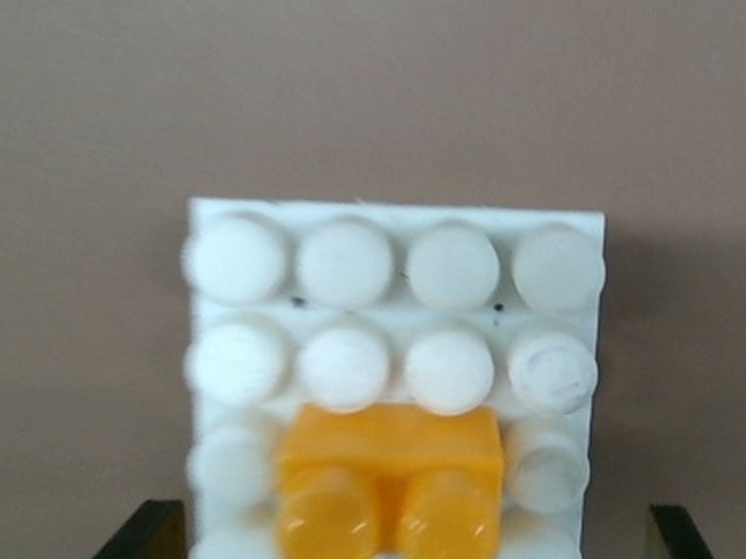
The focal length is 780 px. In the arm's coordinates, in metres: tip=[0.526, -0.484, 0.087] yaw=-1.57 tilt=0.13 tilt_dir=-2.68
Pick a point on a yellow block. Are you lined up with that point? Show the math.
Yellow block: pixel (392, 483)
Going straight down, the gripper lands at: (419, 388)
Error right in the picture ≈ -0.008 m
Error up in the picture ≈ -0.018 m
Picture right, in the arm's axes = (cos(yaw), sin(yaw)) = (cos(-1.57), sin(-1.57)) = (0.001, -1.000)
Picture up, in the arm's axes = (-sin(yaw), cos(yaw)) = (1.000, 0.001)
Move = error right * picture right + error up * picture up = -0.008 * (0.001, -1.000) + (-0.018) * (1.000, 0.001) = (-0.018, 0.008) m
Goal = tip + move = (0.526, -0.484) + (-0.018, 0.008) = (0.508, -0.476) m
Length of the move = sqrt((-0.018)^2 + 0.008^2) = 0.01970 m
Lined up (within 0.02 m)? 0.01970 < 0.02, so yes
